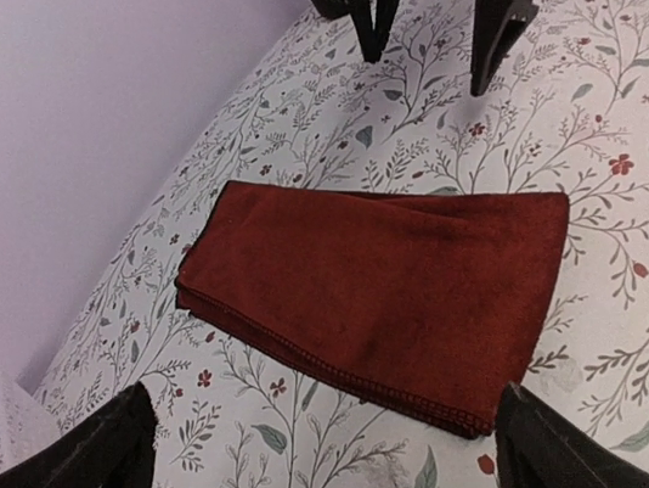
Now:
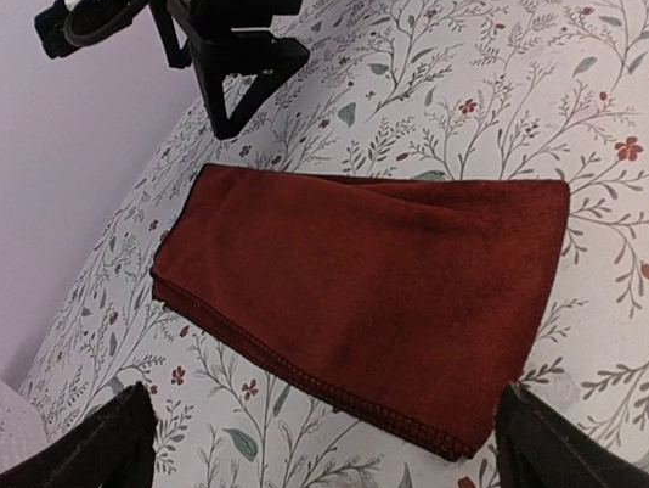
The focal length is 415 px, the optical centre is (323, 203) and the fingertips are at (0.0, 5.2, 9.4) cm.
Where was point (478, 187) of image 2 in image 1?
[488, 200]
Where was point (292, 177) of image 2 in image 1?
[316, 193]
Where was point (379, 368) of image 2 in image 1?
[403, 360]
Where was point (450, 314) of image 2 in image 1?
[466, 310]
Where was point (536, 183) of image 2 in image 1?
[540, 195]
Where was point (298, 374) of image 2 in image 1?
[327, 369]
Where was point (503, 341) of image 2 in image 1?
[515, 332]
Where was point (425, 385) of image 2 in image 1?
[446, 372]
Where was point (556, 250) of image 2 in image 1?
[558, 253]
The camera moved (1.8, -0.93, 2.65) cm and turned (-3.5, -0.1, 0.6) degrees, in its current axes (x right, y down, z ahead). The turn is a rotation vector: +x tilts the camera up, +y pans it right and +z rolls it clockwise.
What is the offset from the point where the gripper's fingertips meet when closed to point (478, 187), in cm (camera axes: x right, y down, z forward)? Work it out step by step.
Same point in image 1: (488, 200)
Lens distortion: small
Without the rotation = (488, 200) rotated by (3.5, 0.1, -0.6) degrees = (489, 173)
Disparity in y = 173 − 187 = -14 px
Pixels from centre = 173 − 203 = -30 px
Depth = (focal length × move down − pixels from centre × move ahead) ÷ disparity = (415 × (-0.93) − (-30) × 2.65) ÷ (-14) = (-385.95 − (-79.5)) ÷ (-14) = -306.45 ÷ (-14) = 21.9 cm
Right of the camera ≈ 8.6 cm
Down from the camera ≈ -0.9 cm
Offset = (right, down, depth) − fingertips = (8.6, -0.9, 21.9) − (0.0, 5.2, 9.4) = (8.6, -6.1, 12.5) cm
Between the fingers? no
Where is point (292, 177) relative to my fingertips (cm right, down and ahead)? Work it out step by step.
Same point in image 1: (316, 193)
Lens distortion: small
Without the rotation = (316, 193) rotated by (3.5, 0.1, -0.6) degrees = (316, 168)
Disparity in x = 316 − 292 = 24 px
Pixels from centre = 316 − 323 = -7 px
Depth = (focal length × move right − pixels from centre × move ahead) ÷ disparity = (415 × 1.8 − (-7) × 2.65) ÷ 24 = (747 − (-18.55)) ÷ 24 = 765.55 ÷ 24 = 31.9 cm
Right of the camera = (x − centre x) × depth ÷ focal length = (292 − 323) × 31.9 ÷ 415 = -2.4 cm
Down from the camera = (y − centre y) × depth ÷ focal length = (177 − 203) × 31.9 ÷ 415 = -2.0 cm
Offset = (right, down, depth) − fingertips = (-2.4, -2.0, 31.9) − (0.0, 5.2, 9.4) = (-2.4, -7.2, 22.5) cm
Between the fingers? no
